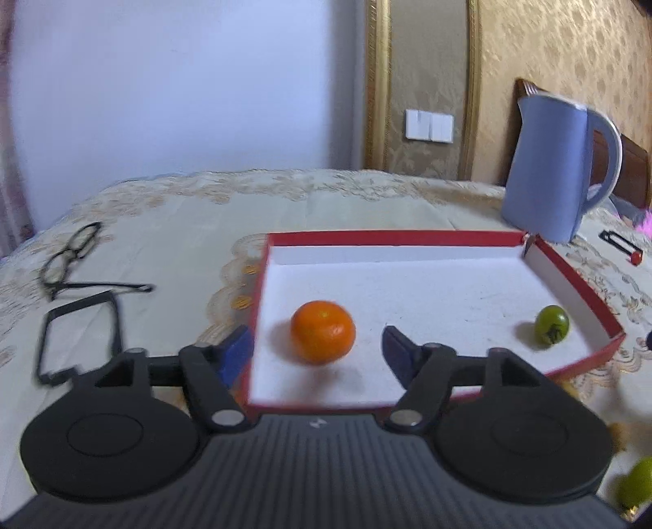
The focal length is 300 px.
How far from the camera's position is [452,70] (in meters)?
0.739

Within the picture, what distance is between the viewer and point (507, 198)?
0.430 metres

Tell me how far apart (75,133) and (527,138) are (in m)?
1.160

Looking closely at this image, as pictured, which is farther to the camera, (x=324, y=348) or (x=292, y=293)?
(x=292, y=293)

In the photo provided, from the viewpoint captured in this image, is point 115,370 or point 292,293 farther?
point 292,293

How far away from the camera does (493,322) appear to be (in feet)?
0.743

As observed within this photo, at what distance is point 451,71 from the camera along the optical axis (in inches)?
29.11

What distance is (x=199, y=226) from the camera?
0.384 m

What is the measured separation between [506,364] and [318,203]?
391 mm

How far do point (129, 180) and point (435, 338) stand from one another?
68.6 centimetres

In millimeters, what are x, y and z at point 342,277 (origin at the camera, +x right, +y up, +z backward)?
(23, -19, -280)

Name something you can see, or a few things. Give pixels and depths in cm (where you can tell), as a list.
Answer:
- green tomato (551,325): 18.4 cm
- blue electric kettle (548,170): 34.2 cm
- green fruit (635,480)
- orange (323,332): 18.1 cm

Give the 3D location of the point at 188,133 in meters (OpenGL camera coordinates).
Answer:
(-0.376, 0.363, -0.783)

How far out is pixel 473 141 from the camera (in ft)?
2.825

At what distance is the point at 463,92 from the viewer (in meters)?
0.777

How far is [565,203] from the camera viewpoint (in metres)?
0.343

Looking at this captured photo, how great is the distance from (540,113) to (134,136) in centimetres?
98.9

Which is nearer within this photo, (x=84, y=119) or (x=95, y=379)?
(x=95, y=379)
